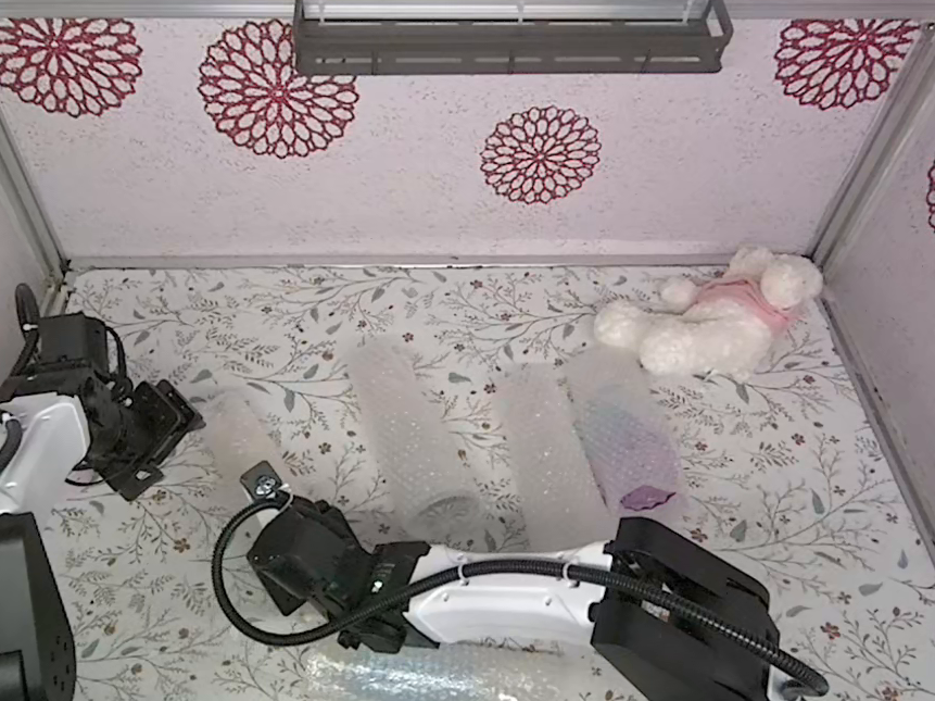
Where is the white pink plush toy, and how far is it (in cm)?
(710, 329), 101.0 cm
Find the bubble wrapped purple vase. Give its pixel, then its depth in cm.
(629, 440), 93.0 cm
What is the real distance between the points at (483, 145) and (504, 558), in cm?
69.5
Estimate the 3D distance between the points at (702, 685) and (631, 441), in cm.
45.0
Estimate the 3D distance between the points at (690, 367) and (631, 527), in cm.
50.3
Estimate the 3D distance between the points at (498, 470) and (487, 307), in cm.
27.6
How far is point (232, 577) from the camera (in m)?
0.919
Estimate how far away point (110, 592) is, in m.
0.912
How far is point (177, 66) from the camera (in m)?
1.030
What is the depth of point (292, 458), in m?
1.022
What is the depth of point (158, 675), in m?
0.852
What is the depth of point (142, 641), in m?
0.877
